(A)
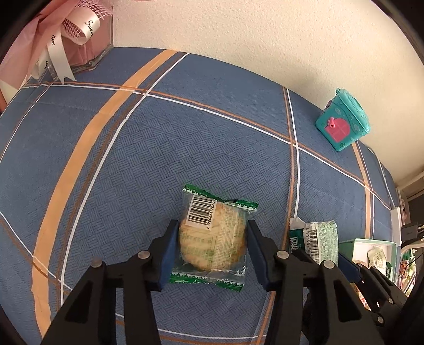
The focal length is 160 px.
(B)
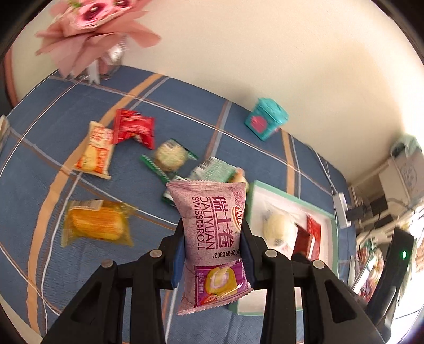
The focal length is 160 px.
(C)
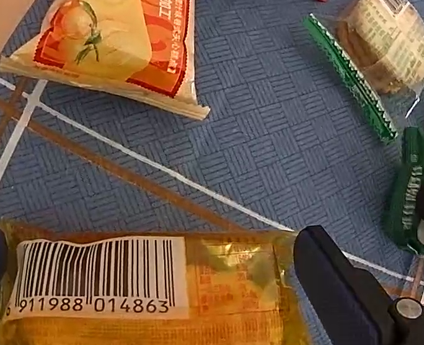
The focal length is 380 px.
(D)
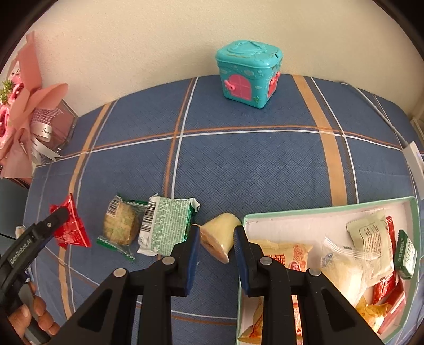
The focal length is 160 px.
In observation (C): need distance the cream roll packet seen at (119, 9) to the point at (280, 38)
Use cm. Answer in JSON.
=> {"result_cm": 7.9}
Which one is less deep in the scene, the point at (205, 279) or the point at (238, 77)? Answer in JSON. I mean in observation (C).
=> {"result": "point at (205, 279)"}
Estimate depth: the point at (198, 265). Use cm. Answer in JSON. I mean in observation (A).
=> {"result_cm": 9.8}
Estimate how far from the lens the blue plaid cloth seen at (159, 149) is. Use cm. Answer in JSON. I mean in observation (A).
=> {"result_cm": 14.4}
